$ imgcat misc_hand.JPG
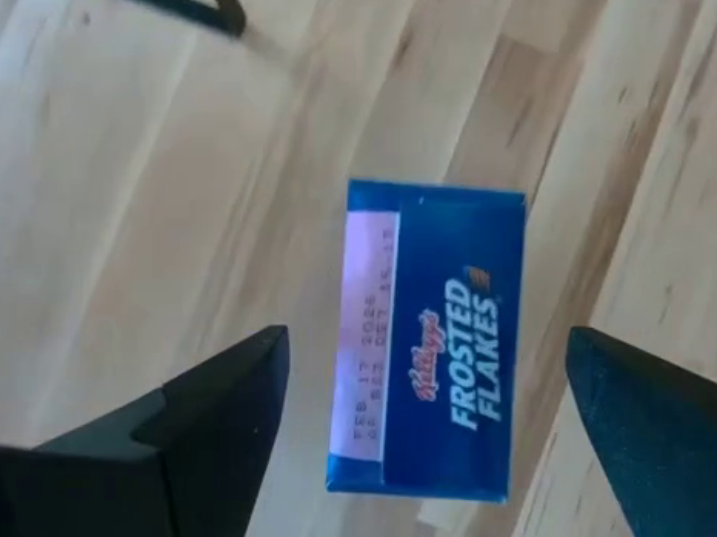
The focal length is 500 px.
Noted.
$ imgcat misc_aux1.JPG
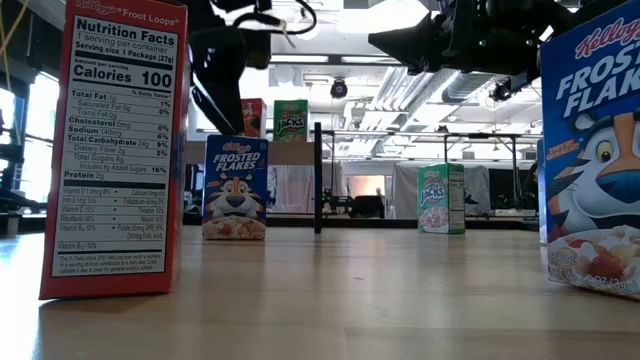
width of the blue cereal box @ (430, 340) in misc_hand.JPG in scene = 1.5 inches.
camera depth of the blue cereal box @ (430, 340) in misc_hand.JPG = 4.2 inches.
